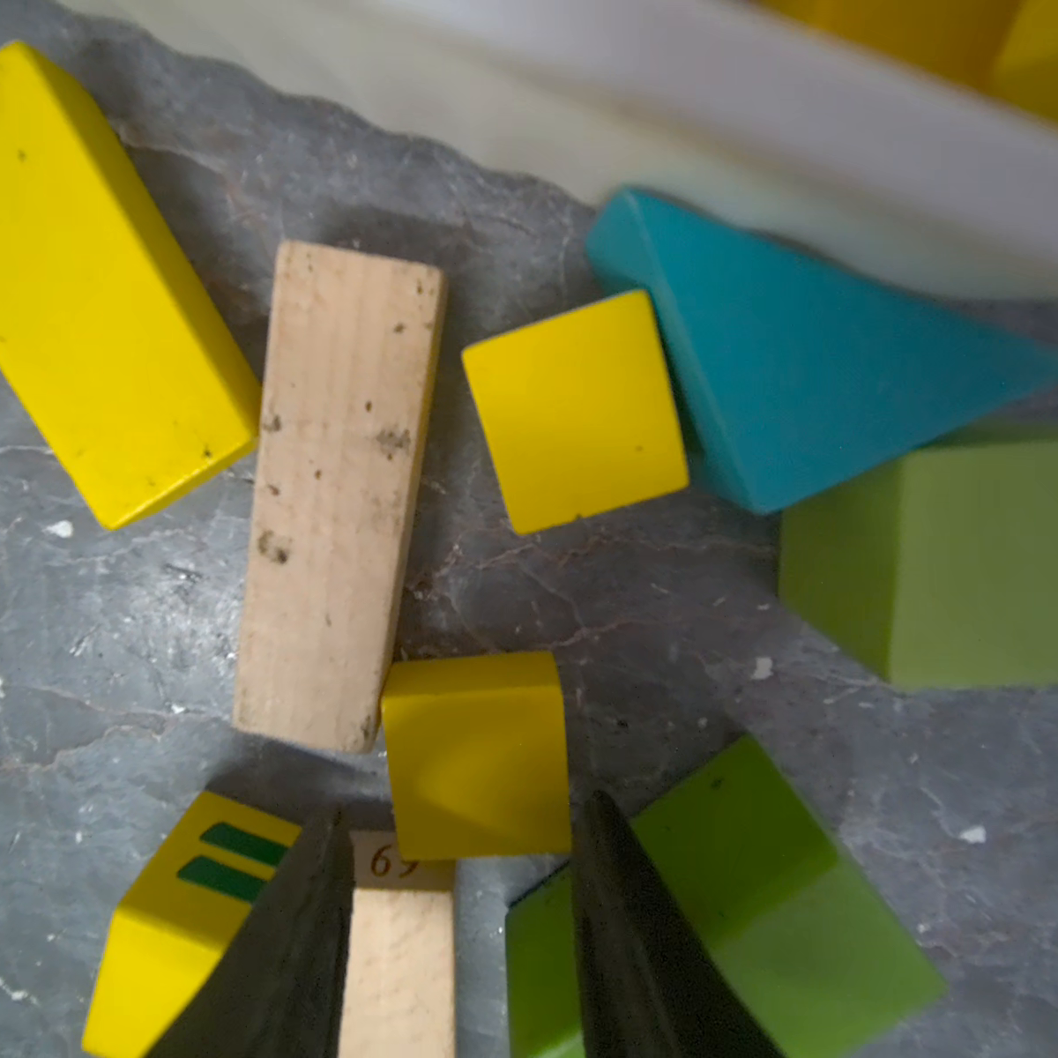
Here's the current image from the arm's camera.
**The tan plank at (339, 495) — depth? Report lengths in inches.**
3.7 in

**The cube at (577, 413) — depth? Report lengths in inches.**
3.1 in

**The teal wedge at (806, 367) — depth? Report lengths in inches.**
2.8 in

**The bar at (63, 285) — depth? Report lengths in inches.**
3.5 in

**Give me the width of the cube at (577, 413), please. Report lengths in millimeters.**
24 mm

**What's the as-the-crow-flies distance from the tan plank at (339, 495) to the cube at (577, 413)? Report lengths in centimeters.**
3.9 cm

